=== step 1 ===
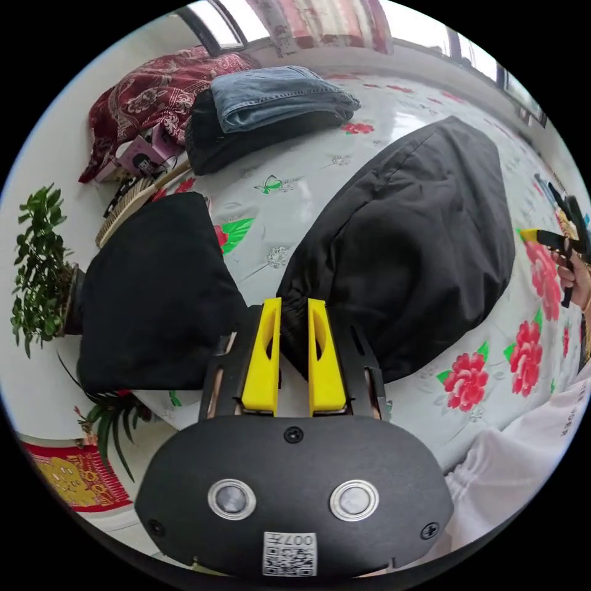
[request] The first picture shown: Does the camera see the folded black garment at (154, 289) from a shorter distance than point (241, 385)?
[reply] nope
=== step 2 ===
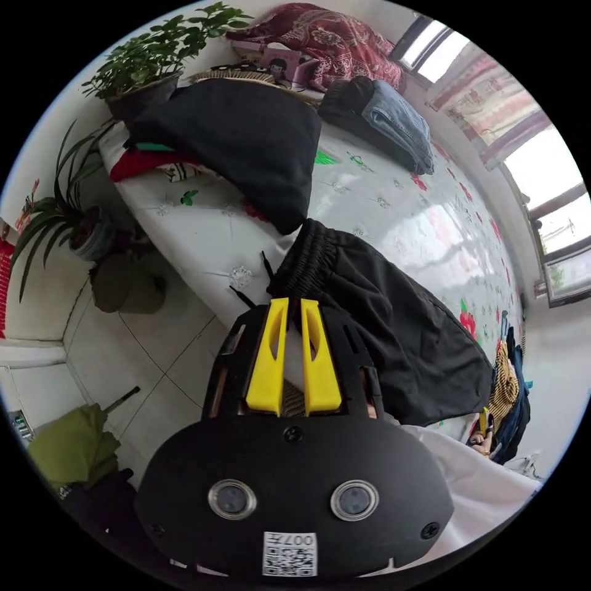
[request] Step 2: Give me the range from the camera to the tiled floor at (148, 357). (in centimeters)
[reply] 59.5
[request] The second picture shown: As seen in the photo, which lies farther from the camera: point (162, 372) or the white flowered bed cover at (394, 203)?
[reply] point (162, 372)
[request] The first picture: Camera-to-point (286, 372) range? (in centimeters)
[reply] 15.9
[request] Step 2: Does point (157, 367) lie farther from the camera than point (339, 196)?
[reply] yep
